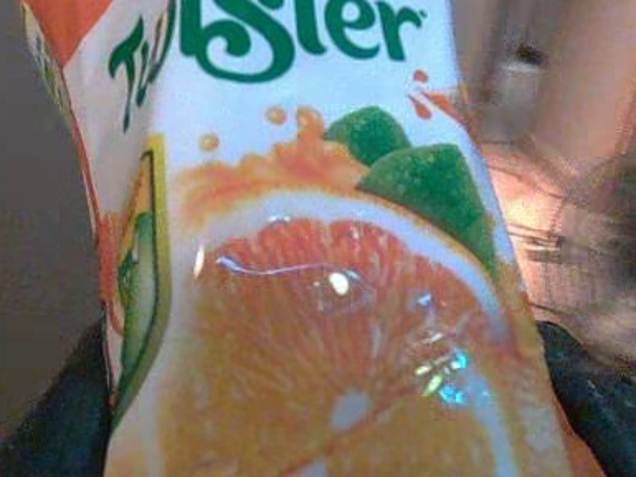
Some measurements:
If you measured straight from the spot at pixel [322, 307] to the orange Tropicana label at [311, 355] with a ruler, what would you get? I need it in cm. 0.4
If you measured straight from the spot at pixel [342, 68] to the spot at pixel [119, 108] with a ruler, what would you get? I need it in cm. 2.4
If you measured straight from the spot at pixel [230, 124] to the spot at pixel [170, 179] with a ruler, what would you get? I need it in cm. 0.8
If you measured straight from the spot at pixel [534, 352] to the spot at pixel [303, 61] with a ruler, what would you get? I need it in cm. 3.6
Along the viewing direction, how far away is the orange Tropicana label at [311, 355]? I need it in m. 0.060
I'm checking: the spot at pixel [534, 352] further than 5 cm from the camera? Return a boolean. true
